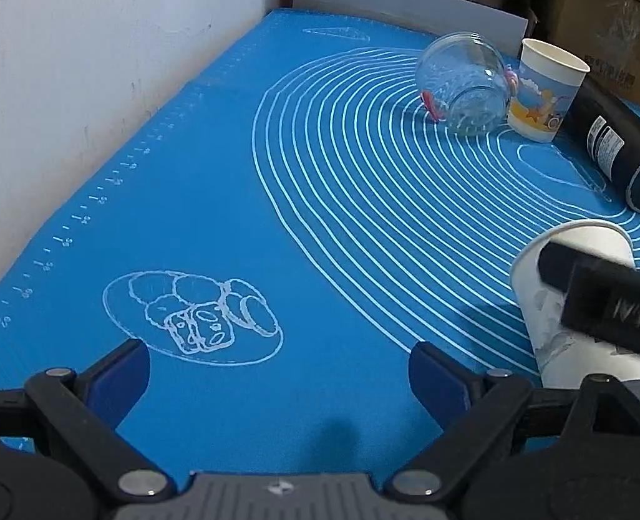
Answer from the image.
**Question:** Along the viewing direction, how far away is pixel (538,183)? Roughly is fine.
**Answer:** 34 centimeters

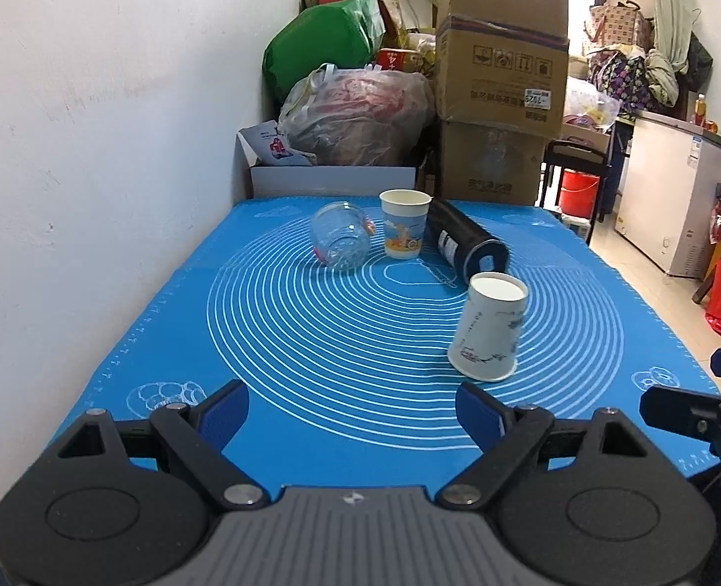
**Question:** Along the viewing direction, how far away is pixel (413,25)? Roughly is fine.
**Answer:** 149 centimeters

